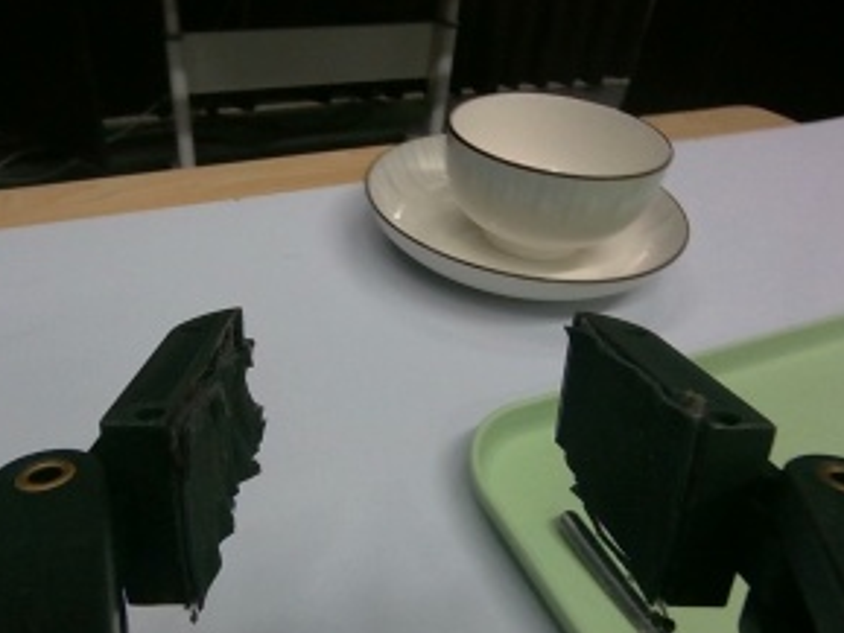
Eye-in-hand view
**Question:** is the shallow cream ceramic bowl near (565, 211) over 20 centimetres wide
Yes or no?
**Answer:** no

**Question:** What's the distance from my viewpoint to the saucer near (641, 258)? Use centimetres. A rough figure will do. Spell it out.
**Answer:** thirty-four centimetres

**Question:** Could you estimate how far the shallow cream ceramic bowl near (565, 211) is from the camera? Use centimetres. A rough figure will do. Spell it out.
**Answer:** thirty centimetres

